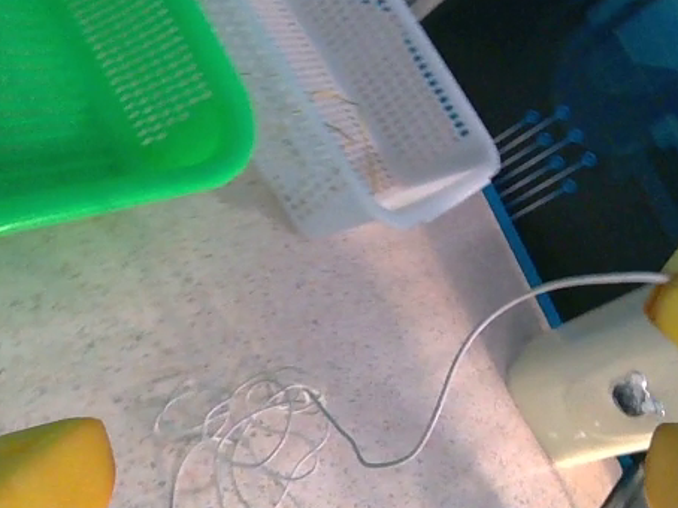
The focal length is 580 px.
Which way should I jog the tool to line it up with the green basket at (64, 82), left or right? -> Left.
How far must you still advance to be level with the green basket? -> 13.1 inches.
